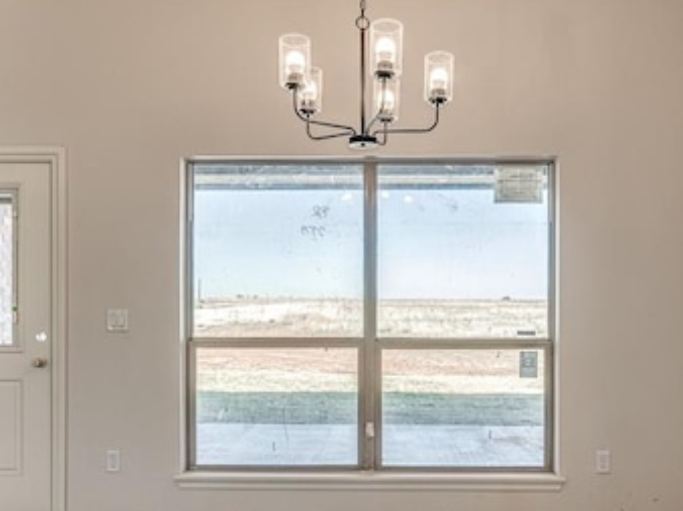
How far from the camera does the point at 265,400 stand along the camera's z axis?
3.89 meters

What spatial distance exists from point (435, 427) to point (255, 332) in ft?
3.96

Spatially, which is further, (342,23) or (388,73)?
(342,23)

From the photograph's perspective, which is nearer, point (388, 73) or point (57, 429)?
point (388, 73)

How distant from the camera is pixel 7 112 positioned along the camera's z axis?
3.96 metres

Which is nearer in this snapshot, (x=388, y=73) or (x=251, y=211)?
(x=388, y=73)

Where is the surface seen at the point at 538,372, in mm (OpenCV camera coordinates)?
(1170, 697, 3785)

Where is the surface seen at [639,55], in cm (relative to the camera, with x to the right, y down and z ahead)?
(170, -113, 376)

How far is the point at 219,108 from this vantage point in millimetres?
3887

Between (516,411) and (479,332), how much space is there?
0.51 metres

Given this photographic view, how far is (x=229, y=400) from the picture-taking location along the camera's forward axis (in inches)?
153

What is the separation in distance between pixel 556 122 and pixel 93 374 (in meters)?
3.02

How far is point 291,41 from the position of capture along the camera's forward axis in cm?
252

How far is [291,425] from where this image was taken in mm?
3861

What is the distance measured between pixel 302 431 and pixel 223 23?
2404 millimetres

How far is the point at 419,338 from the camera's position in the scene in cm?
383

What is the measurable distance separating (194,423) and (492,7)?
117 inches

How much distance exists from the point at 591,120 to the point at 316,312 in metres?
1.93

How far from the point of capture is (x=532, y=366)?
379 centimetres

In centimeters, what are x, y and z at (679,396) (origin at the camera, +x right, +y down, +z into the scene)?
(194, 81, 360)

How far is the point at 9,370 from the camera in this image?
3869 millimetres
